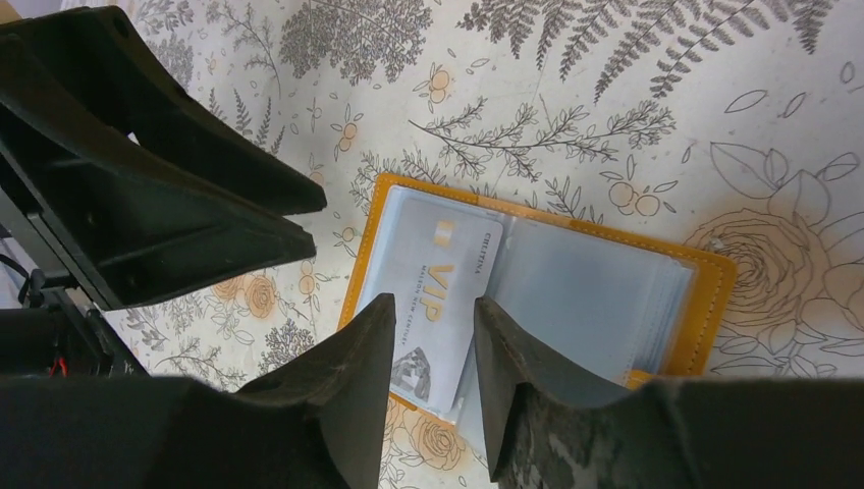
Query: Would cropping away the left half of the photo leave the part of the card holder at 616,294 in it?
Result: yes
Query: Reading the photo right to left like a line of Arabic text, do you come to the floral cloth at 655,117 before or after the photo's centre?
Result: before
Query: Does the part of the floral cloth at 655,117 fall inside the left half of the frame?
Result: no
